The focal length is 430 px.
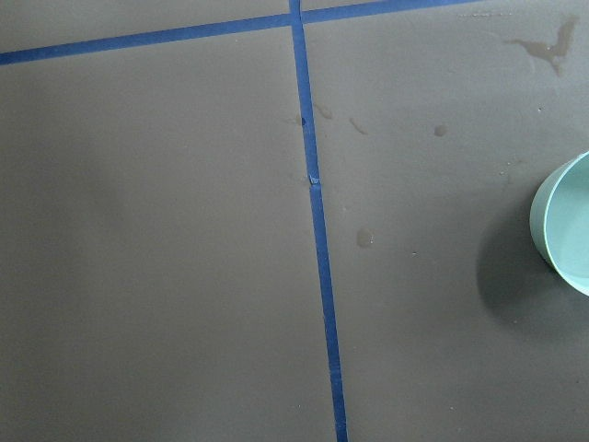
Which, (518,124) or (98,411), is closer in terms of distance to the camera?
(518,124)

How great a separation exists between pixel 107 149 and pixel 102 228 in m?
0.07

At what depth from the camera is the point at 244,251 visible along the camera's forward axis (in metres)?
0.36

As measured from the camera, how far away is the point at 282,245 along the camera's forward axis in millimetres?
361

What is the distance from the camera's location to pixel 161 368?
1.216ft

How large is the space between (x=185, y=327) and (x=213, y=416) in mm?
82

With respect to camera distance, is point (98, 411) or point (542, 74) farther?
point (98, 411)

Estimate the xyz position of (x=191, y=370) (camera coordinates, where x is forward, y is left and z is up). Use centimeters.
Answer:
(37.0, 8.9, -12.7)

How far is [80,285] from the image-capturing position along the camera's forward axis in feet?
1.21

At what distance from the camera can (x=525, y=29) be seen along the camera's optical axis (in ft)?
1.12

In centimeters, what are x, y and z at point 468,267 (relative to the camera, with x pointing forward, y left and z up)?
(35.7, -14.5, -3.7)

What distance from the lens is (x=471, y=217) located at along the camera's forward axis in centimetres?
35.4

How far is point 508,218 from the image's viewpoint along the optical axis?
353 millimetres

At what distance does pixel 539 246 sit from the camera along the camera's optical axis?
34.0 cm

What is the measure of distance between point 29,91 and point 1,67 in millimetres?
31

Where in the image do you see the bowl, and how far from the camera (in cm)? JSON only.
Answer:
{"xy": [566, 226], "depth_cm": 34.7}

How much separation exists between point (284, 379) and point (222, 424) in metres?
0.07
